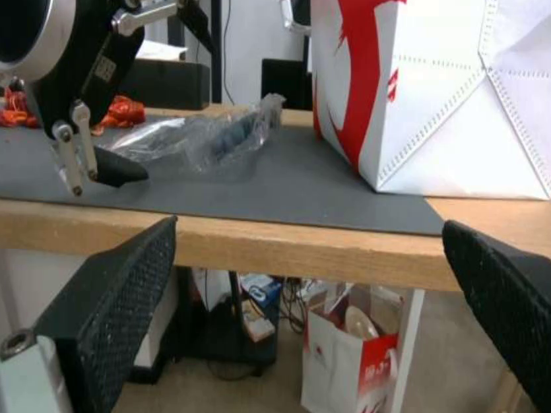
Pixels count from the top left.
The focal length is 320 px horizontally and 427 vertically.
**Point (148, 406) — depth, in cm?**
I'd say 107 cm.

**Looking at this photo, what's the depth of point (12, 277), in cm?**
Approximately 106 cm.

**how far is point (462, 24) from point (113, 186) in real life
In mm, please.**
Roughly 328 mm.

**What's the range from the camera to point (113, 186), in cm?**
28 cm, roughly.

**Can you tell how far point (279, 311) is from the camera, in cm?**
I'd estimate 135 cm.

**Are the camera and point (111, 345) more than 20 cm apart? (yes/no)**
no

